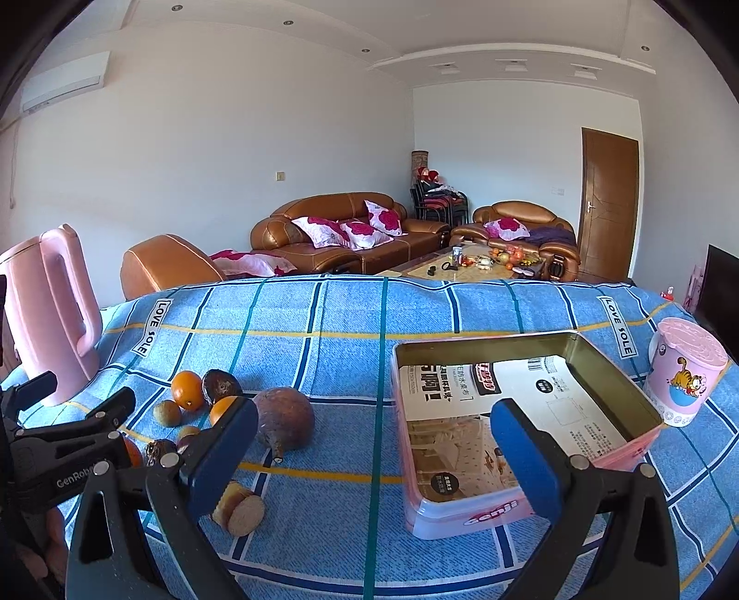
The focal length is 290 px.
- pixel x=318, y=473 distance from viewpoint: 0.170m
- range to pixel x=473, y=447: 0.184m
- sensor-to-pixel x=403, y=191 distance: 3.898m
- pixel x=572, y=256 depth value: 2.413m
